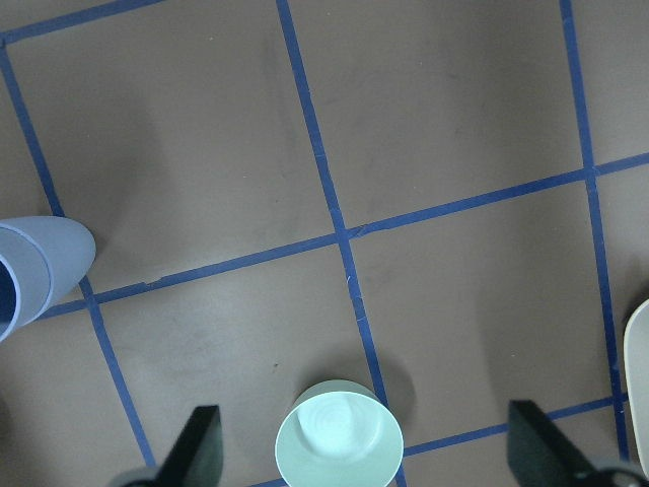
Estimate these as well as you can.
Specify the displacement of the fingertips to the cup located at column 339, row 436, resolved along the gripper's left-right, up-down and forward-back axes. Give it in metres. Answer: left: 0.002; down: 0.170; forward: 0.303
